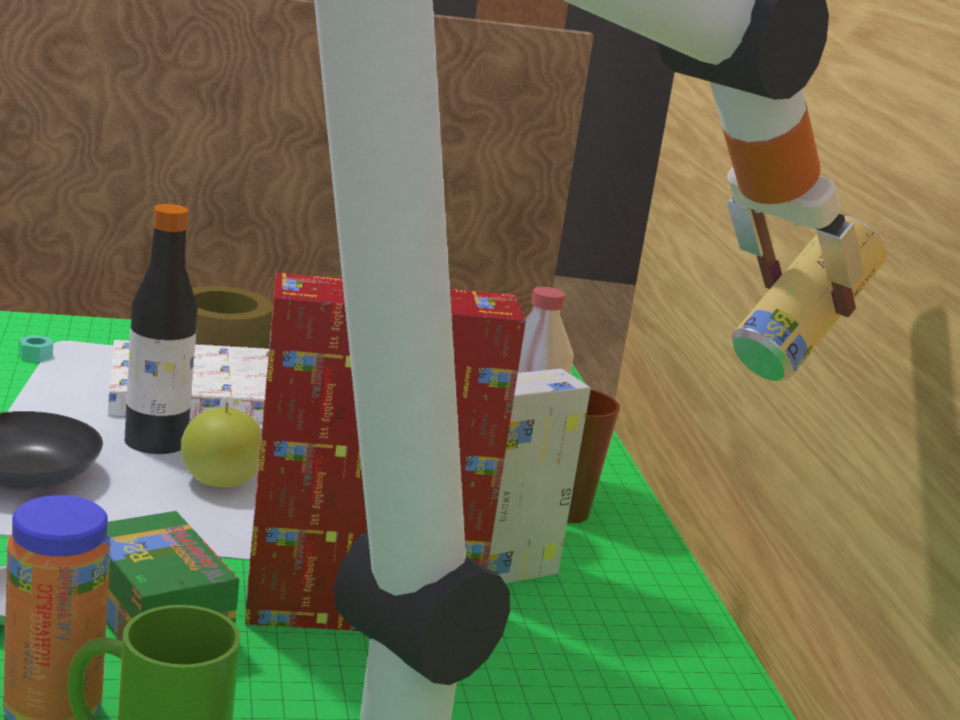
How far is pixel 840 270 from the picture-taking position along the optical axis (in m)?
1.033

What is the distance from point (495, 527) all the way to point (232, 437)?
0.847 ft

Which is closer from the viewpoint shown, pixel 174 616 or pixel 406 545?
pixel 406 545

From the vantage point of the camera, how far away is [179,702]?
0.881 metres

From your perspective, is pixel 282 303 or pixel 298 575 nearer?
pixel 282 303

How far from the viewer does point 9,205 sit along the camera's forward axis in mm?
1763

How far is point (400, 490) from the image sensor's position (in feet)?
2.683

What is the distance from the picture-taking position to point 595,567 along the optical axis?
4.241 ft

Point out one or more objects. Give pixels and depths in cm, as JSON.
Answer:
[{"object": "jar", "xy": [54, 605], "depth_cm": 92.9}, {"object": "bottle", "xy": [162, 342], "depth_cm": 134.1}]

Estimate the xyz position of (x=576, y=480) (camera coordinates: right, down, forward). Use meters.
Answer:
(0.088, 0.110, 1.346)

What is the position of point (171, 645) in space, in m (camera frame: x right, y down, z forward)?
(-0.198, 0.183, 0.943)

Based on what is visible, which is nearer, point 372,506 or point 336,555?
point 372,506

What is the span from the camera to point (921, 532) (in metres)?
1.108

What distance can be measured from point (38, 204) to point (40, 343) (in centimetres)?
27.0

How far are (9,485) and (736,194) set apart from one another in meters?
0.657

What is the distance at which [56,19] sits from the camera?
1694 millimetres

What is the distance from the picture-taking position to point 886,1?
121.7 centimetres

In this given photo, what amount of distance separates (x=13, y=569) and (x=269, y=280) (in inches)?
37.59
